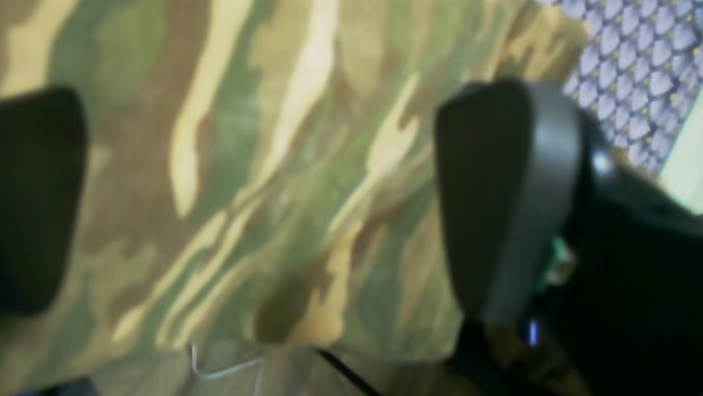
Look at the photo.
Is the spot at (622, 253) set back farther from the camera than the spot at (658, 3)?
no
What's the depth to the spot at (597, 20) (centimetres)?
about 38.9 centimetres
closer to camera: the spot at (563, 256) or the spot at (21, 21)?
the spot at (563, 256)
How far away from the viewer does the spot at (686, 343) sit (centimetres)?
about 6.8 centimetres
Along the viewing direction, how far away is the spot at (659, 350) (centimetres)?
about 7.1 centimetres
